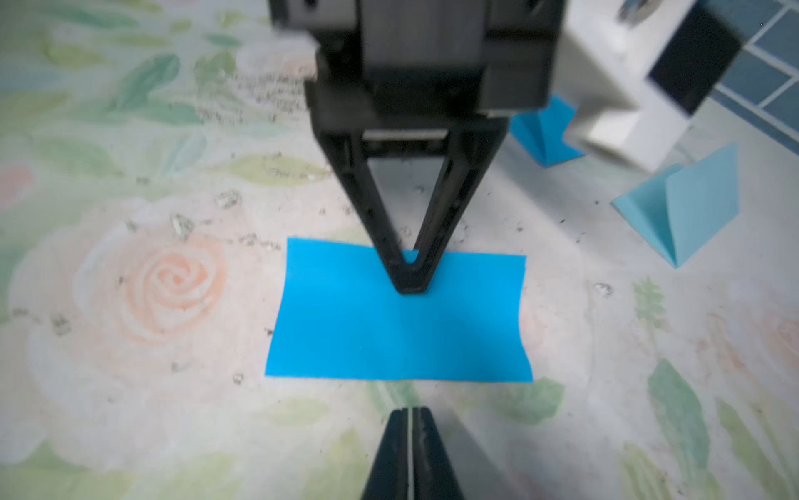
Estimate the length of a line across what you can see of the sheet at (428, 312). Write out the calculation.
Real size ≈ 11.8 cm
Endpoints: (280, 306), (519, 316)
Apparent size = √((519 - 280)² + (316 - 306)²) = 239 px
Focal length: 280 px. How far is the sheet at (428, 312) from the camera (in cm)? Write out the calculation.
Depth = focal length × real size / apparent size = 280 × 11.8 / 239 = 13.8 cm
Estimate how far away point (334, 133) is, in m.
0.09
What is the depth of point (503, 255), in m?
0.16
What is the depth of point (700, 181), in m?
0.20
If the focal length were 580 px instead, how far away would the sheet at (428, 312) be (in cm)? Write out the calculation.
Depth = focal length × real size / apparent size = 580 × 11.8 / 239 = 28.6 cm
